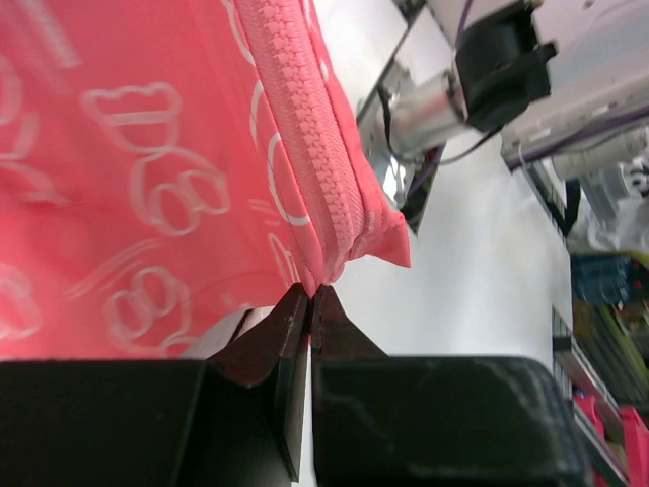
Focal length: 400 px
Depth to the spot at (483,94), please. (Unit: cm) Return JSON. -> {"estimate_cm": 35.3}
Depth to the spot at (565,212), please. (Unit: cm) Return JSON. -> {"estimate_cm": 98.4}
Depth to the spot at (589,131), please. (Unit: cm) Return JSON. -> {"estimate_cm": 64.7}
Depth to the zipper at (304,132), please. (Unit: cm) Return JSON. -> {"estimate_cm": 12.2}
